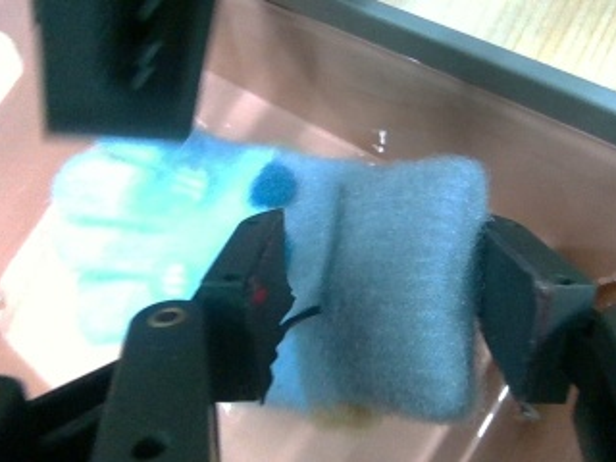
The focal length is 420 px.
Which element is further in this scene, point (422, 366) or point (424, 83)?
point (424, 83)

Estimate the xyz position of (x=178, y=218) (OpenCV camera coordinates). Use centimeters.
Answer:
(-3.8, -0.4, 12.6)

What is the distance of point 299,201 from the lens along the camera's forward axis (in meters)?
0.12

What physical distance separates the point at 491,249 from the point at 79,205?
0.384ft

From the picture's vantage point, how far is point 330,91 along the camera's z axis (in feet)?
0.52

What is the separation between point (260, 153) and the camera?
0.414 feet

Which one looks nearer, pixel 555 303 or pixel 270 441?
pixel 555 303

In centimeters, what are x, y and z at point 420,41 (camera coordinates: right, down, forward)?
(2.8, -4.6, 10.0)

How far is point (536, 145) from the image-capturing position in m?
0.11

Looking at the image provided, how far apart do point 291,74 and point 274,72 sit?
1.3cm

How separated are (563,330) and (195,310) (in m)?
0.06

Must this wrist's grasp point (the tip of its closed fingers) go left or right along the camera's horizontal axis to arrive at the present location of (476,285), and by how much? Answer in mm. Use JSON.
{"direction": "right", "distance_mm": 18}

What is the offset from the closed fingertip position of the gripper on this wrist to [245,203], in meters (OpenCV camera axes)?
(-0.035, -0.015, 0.004)

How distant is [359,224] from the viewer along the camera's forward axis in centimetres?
10.8

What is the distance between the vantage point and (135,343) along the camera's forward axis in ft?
0.21

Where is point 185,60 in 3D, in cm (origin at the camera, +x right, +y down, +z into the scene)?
(-1.8, -2.6, 6.4)

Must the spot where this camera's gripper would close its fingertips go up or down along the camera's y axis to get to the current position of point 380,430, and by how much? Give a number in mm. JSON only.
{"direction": "down", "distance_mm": 68}

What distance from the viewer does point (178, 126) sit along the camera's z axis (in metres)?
0.07

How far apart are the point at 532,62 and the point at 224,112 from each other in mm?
159

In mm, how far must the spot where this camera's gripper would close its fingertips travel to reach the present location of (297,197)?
28

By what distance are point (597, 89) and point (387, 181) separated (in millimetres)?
50

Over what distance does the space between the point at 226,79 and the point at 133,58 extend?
0.531 feet

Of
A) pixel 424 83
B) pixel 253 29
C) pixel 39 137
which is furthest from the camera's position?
pixel 39 137

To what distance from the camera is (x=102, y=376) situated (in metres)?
0.07

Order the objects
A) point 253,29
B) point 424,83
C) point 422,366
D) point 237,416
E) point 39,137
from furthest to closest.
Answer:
point 39,137, point 237,416, point 253,29, point 424,83, point 422,366

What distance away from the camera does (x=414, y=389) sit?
0.302 feet

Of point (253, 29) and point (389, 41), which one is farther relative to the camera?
point (253, 29)
